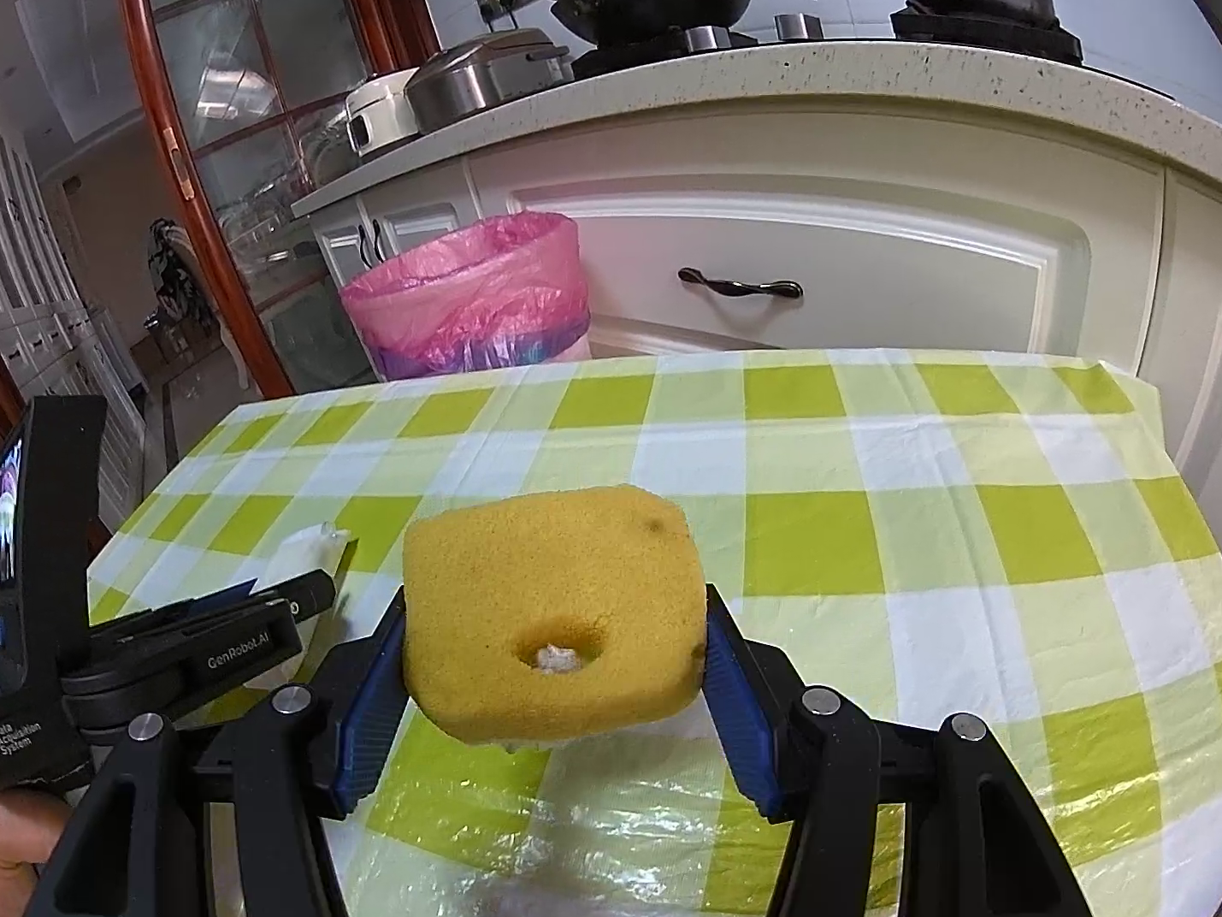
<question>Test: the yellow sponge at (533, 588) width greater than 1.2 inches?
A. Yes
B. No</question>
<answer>A</answer>
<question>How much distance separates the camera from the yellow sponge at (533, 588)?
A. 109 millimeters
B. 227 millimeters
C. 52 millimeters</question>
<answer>A</answer>
